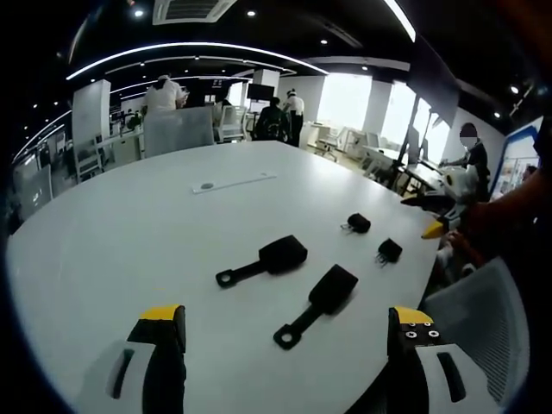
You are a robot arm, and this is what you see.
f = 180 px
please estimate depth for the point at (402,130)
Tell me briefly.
About 3521 mm.
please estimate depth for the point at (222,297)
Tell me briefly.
About 241 mm.
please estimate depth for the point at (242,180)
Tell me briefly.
About 568 mm.
